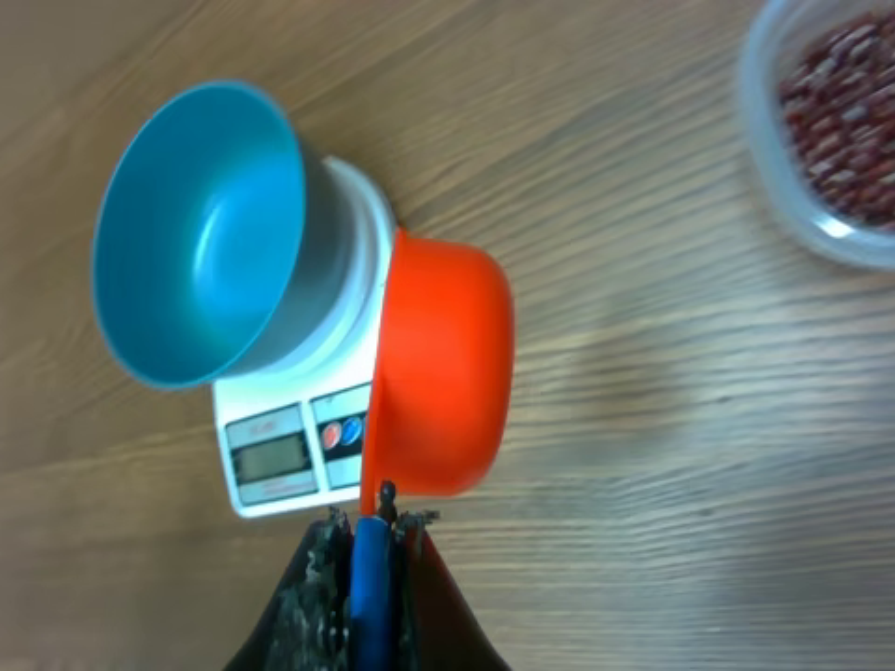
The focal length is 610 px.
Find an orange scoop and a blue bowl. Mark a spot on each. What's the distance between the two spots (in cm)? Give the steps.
Orange scoop: at (448, 327), depth ~ 12.0 cm
Blue bowl: at (219, 243), depth ~ 40.2 cm
Gap in the image plane ~ 13.6 cm
Depth gap = 40.2 - 12.0 = 28.2 cm
Total distance = sqrt(gap in the image plane**2 + depth gap**2) = sqrt(13.6**2 + 28.2**2) = 31.3 cm
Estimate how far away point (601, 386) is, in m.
0.302
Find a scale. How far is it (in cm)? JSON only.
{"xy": [289, 409], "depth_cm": 37.6}
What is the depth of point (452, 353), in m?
0.118
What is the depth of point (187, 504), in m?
0.445
